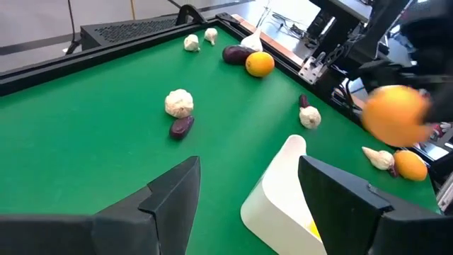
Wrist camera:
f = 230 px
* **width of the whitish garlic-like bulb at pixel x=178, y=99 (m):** 0.04
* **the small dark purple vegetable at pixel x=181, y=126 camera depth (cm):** 35
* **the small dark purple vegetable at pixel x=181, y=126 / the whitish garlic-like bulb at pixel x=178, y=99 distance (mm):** 44
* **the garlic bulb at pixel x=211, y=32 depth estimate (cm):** 58
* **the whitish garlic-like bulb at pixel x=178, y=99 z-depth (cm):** 36
